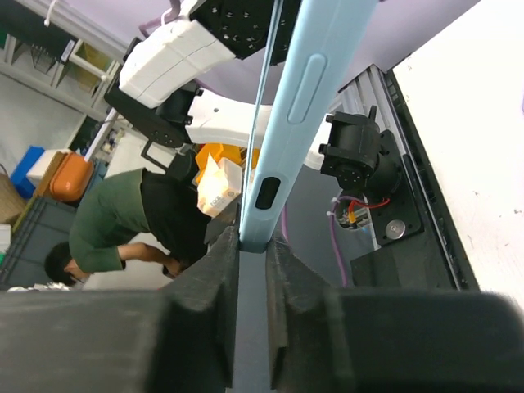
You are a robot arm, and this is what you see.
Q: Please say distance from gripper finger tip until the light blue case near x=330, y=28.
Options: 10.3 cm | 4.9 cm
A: 10.3 cm
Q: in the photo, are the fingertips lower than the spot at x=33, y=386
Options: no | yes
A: no
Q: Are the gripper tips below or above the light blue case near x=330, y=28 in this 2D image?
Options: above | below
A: below
